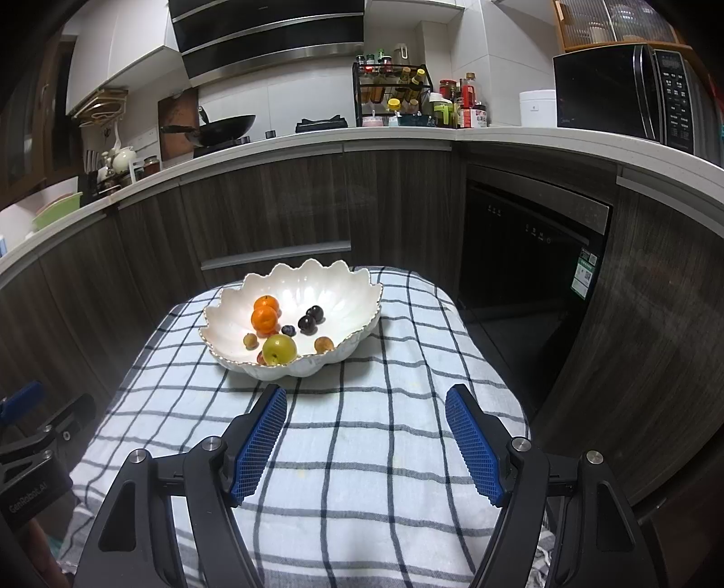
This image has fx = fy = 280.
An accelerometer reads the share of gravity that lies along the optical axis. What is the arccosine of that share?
61°

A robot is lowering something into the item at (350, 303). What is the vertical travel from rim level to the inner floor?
5.9 cm

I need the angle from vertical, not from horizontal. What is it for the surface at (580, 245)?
1°

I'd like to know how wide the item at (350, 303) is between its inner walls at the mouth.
26.9 cm

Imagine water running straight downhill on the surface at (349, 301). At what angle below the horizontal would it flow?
43°

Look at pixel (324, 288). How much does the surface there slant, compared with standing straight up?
39°

